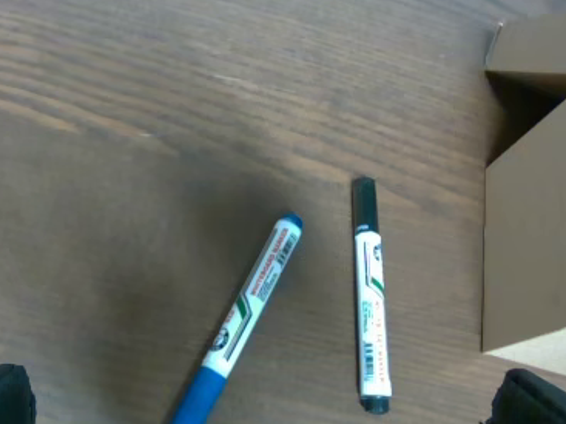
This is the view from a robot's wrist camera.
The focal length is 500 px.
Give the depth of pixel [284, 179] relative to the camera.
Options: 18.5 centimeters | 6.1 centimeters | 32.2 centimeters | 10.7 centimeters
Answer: 32.2 centimeters
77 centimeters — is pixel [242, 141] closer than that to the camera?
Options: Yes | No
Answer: Yes
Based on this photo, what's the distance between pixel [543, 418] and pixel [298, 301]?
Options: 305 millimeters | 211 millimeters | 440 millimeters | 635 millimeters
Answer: 211 millimeters
